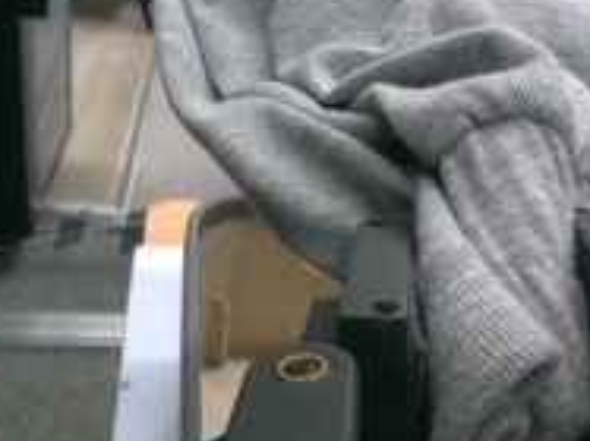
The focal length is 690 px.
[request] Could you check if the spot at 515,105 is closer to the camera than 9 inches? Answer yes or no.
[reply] yes
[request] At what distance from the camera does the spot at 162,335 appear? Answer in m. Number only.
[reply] 0.376
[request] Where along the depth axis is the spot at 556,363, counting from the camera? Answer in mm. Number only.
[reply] 81
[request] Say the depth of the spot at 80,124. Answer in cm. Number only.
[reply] 231.3
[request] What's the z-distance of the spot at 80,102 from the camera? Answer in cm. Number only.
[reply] 249.0
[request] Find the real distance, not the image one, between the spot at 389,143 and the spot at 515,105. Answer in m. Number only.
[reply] 0.023
